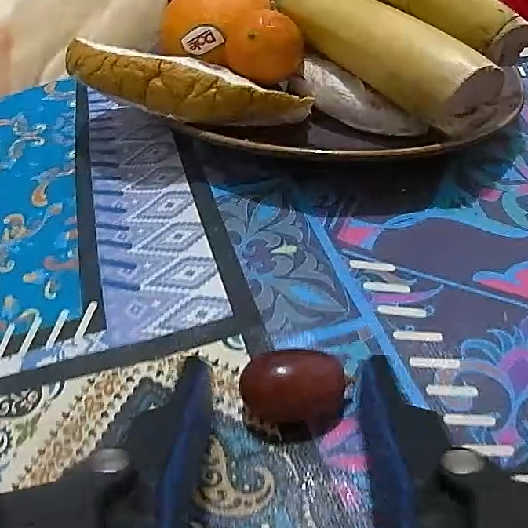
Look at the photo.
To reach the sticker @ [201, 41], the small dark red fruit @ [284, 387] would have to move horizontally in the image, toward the left.
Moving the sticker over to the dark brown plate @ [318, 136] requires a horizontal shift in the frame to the right.
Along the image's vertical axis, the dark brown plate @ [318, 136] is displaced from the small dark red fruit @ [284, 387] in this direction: up.
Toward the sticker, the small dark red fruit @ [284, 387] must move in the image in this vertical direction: up.
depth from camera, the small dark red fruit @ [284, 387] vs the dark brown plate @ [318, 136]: closer
